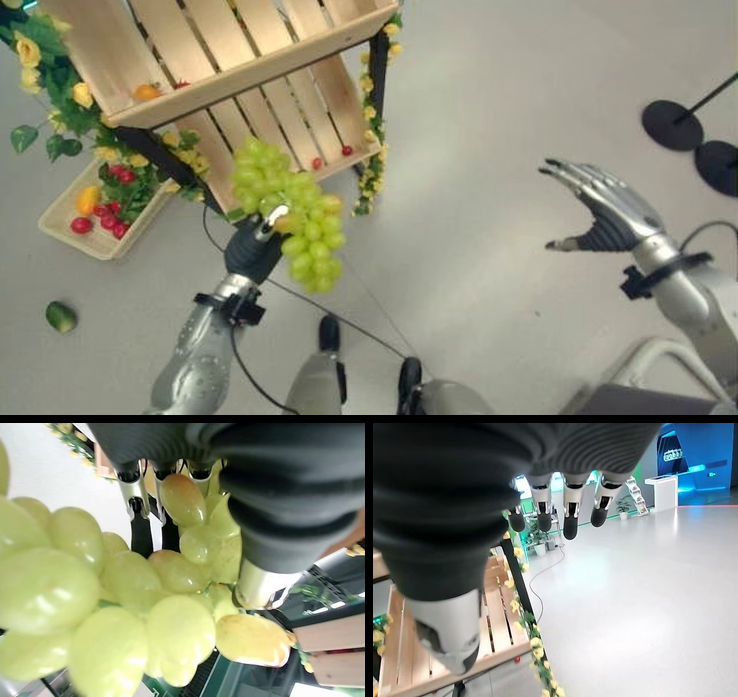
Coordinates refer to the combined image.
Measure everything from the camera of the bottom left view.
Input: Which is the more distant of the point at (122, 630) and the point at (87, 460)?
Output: The point at (87, 460).
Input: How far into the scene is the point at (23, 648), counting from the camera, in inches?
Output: About 3.0 in.
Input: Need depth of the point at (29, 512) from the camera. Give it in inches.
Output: About 3.2 in.
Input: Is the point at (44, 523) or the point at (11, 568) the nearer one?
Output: The point at (11, 568).
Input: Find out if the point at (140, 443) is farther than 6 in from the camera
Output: No.
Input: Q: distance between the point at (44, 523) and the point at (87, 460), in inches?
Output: About 24.6 in.
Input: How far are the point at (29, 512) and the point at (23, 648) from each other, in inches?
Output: About 2.3 in.
